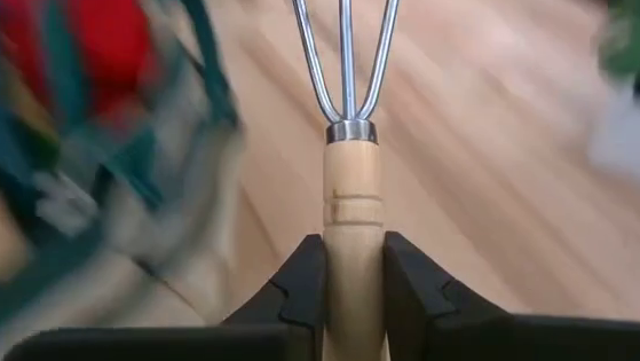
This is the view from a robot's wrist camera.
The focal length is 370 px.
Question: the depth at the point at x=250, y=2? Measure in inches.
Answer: 15.3 inches

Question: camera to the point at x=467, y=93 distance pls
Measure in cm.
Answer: 30.7 centimeters

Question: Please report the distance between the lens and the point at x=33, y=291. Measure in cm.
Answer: 11.8 centimeters

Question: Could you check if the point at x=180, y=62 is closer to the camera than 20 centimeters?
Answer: Yep

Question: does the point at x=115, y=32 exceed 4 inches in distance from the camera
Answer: Yep

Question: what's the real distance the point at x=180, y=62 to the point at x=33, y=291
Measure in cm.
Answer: 10.1 centimeters

